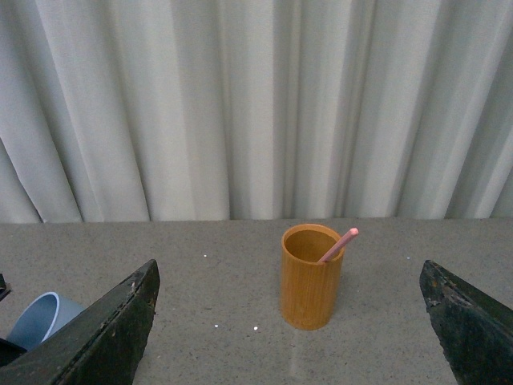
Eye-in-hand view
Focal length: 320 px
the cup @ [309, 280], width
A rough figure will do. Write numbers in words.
seventy-five millimetres
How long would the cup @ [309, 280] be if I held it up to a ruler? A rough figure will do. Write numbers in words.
one hundred forty-six millimetres
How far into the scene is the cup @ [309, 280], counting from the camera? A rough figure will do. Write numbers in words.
three hundred ninety-six millimetres
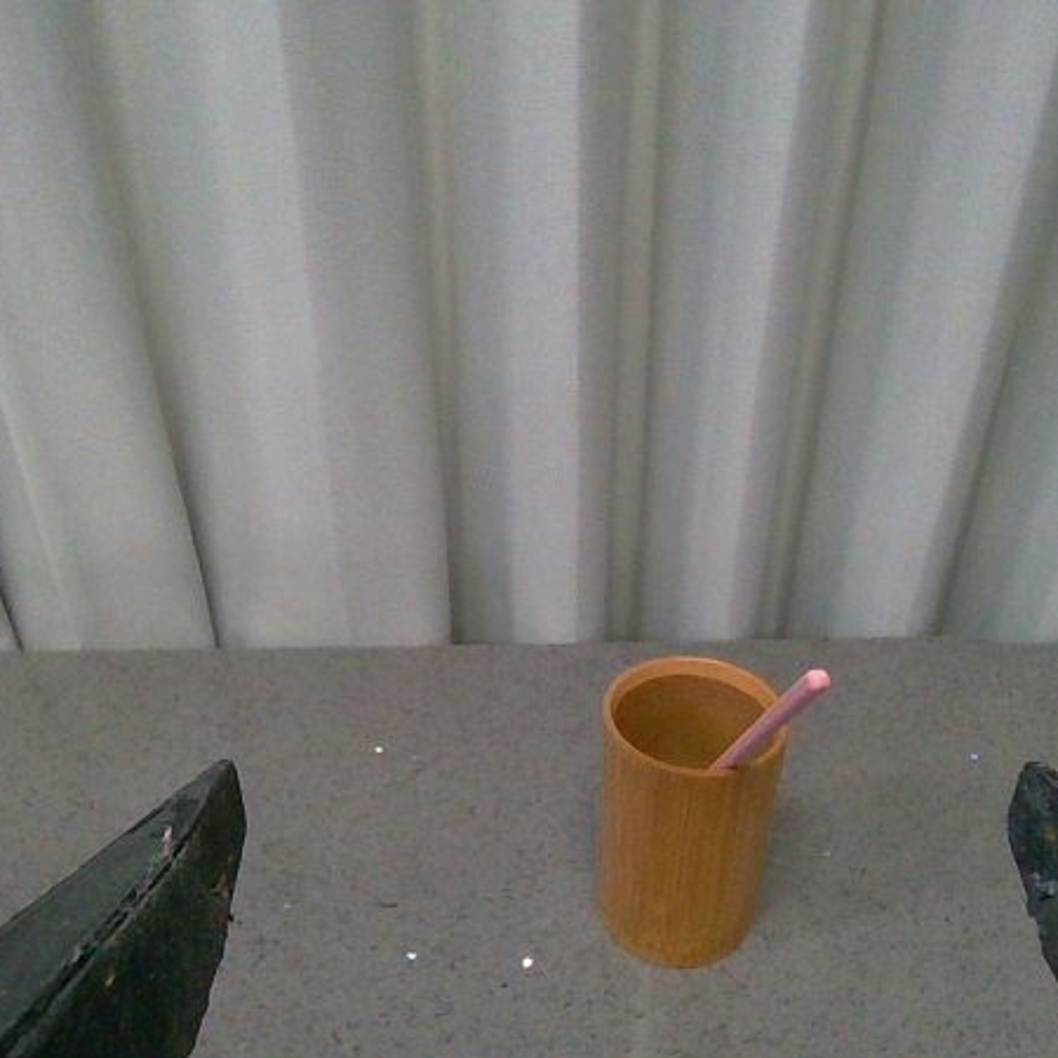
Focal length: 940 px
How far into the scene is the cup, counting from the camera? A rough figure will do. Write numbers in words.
three hundred ninety-seven millimetres
